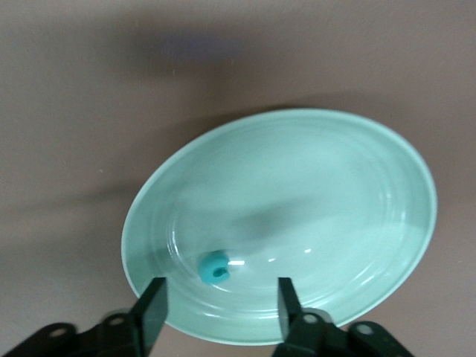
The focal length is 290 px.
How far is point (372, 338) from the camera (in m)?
0.099
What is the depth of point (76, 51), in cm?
13.4
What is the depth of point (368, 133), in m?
0.153
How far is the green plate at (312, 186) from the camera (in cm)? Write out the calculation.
Physical size ≈ 18.8 cm
Edge pixels: (123, 268), (434, 183)
Apparent size = √((434 - 123)² + (268 - 183)²) = 322 px
Depth = focal length × physical size / apparent size = 290 × 18.8 / 322 = 16.9 cm
